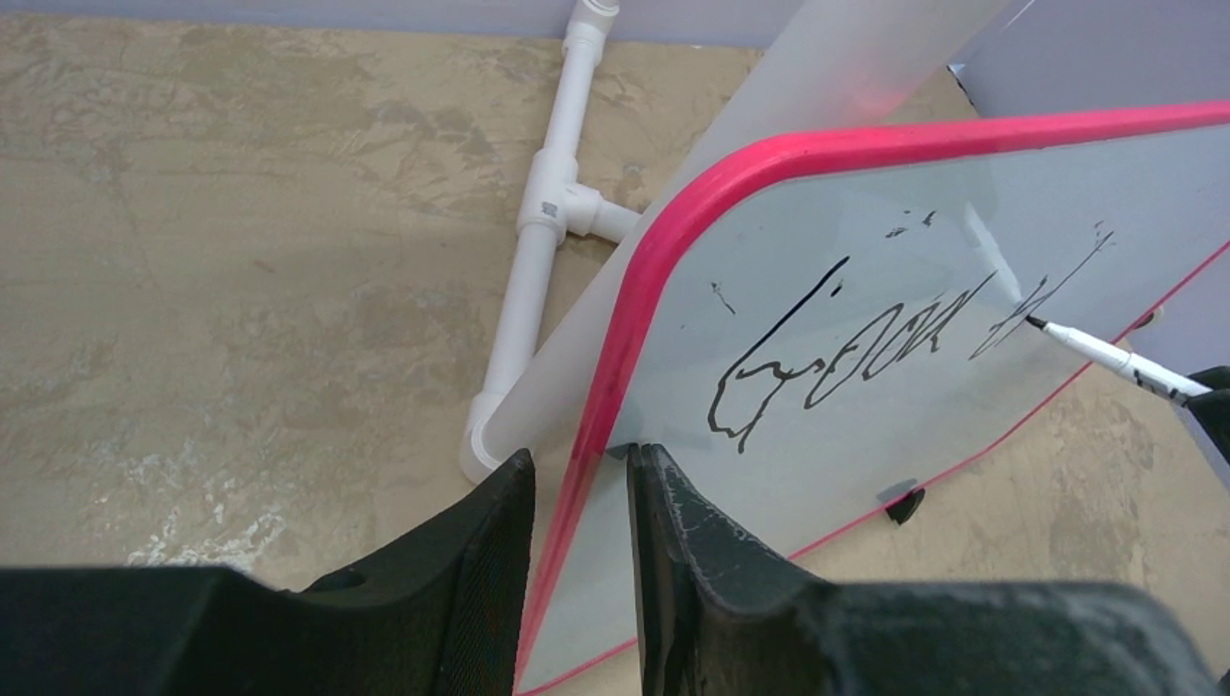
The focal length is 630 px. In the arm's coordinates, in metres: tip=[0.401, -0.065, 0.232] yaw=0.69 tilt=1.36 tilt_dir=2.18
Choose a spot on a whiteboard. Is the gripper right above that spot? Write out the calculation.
Whiteboard: pixel (826, 363)
Going straight down, the gripper lands at: (591, 456)
Error right in the image ≈ 0.061 m
Error up in the image ≈ 0.030 m
Image right, in the arm's axes = (cos(yaw), sin(yaw)) = (cos(0.69), sin(0.69)) = (0.771, 0.637)
Image up, in the arm's axes = (-sin(yaw), cos(yaw)) = (-0.637, 0.771)
Move = error right * image right + error up * image up = 0.061 * (0.771, 0.637) + 0.030 * (-0.637, 0.771) = (0.028, 0.062) m
Target = tip + move = (0.401, -0.065) + (0.028, 0.062) = (0.429, -0.003) m
Length of the move = sqrt(0.028^2 + 0.062^2) = 0.068 m
Lined up (within 0.02 m)? 0.068 >= 0.02, so no
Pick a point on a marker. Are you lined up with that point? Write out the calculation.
Marker: pixel (1129, 366)
Going straight down, the gripper lands at: (591, 456)
Error right in the image ≈ 0.206 m
Error up in the image ≈ 0.058 m
Image right, in the arm's axes = (cos(yaw), sin(yaw)) = (cos(0.69), sin(0.69)) = (0.771, 0.637)
Image up, in the arm's axes = (-sin(yaw), cos(yaw)) = (-0.637, 0.771)
Move = error right * image right + error up * image up = 0.206 * (0.771, 0.637) + 0.058 * (-0.637, 0.771) = (0.122, 0.176) m
Target = tip + move = (0.401, -0.065) + (0.122, 0.176) = (0.523, 0.111) m
Length of the move = sqrt(0.122^2 + 0.176^2) = 0.214 m
Lined up (within 0.02 m)? 0.214 >= 0.02, so no
